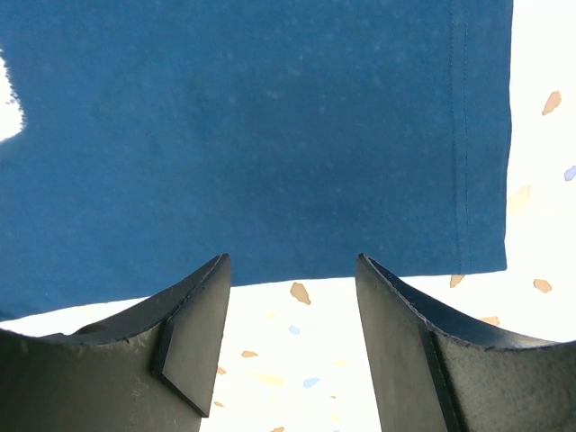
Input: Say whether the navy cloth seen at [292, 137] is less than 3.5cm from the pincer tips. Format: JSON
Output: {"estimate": false}
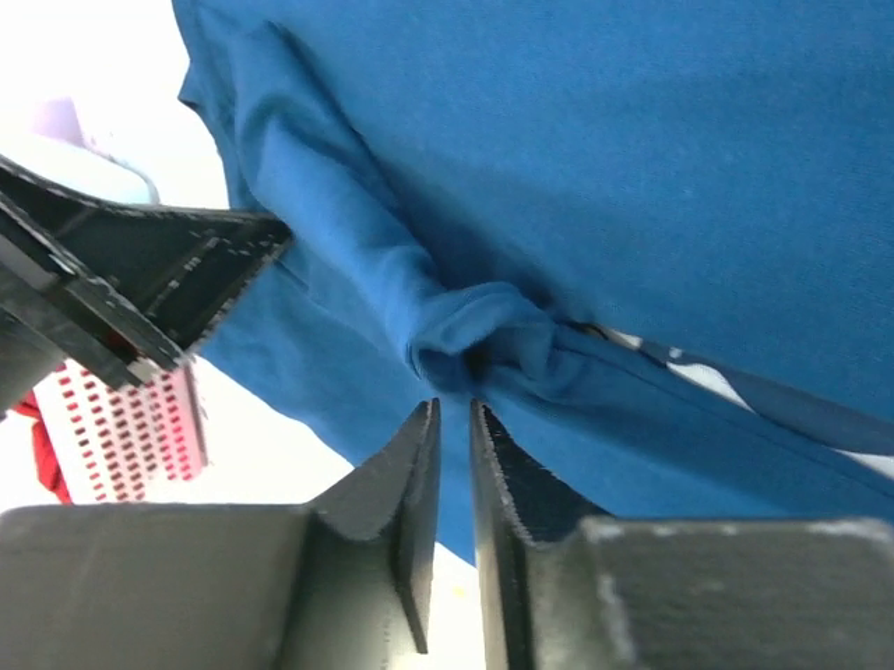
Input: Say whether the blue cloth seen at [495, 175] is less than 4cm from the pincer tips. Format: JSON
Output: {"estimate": false}
